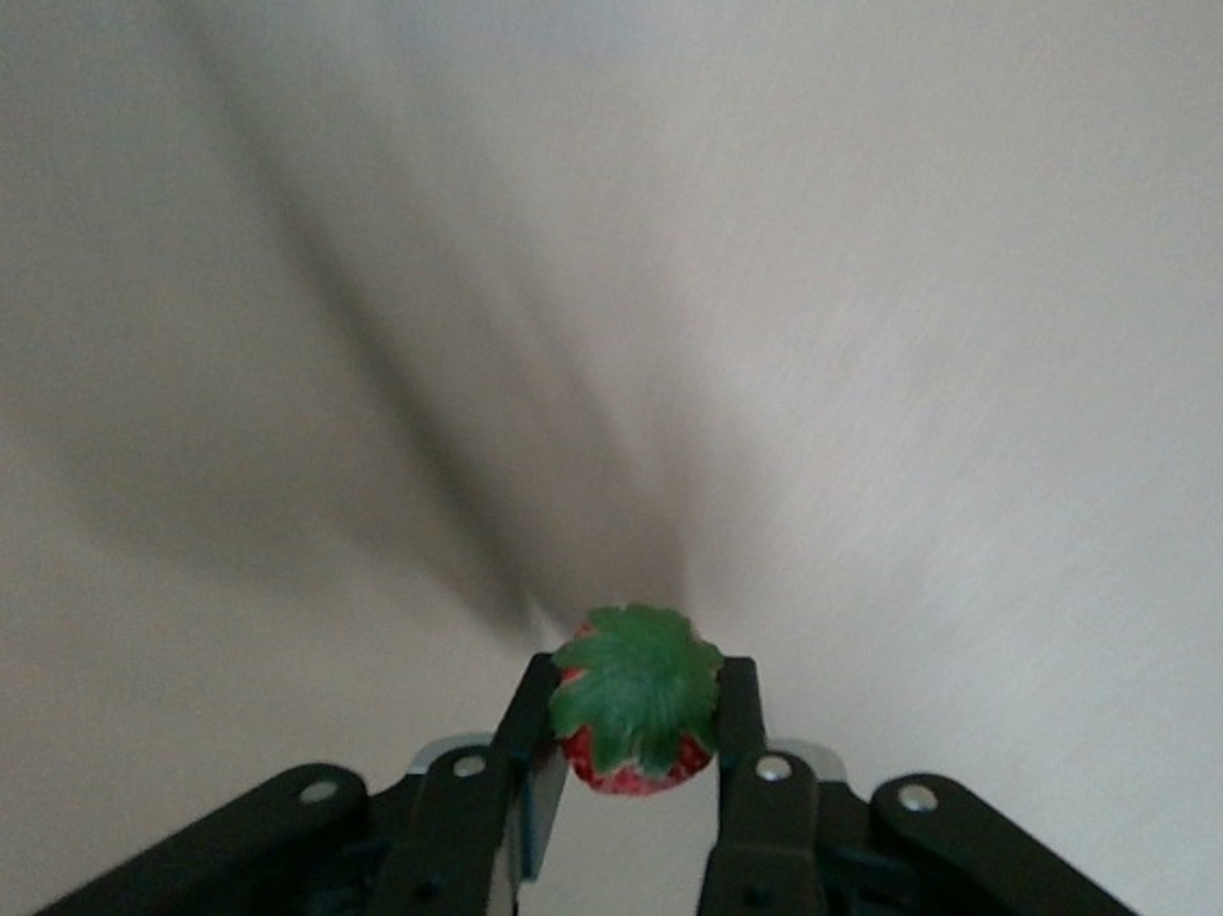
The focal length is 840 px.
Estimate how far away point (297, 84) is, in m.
0.15
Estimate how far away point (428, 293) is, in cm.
15.8
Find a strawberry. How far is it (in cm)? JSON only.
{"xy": [630, 699], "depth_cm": 13.3}
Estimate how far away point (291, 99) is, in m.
0.15
